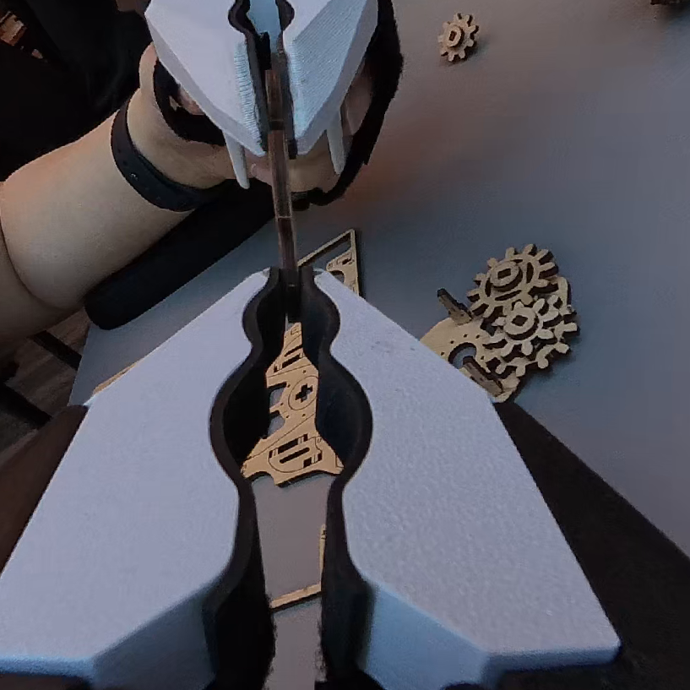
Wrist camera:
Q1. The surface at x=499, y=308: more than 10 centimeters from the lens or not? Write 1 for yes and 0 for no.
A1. 1

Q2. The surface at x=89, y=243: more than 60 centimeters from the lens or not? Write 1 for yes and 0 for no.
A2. 0

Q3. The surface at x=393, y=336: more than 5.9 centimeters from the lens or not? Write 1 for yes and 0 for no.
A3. 1

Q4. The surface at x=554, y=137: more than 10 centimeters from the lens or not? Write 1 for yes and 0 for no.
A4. 1

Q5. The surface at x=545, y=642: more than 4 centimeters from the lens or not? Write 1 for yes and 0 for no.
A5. 1

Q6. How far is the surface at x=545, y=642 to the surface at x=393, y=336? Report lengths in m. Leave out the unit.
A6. 0.054

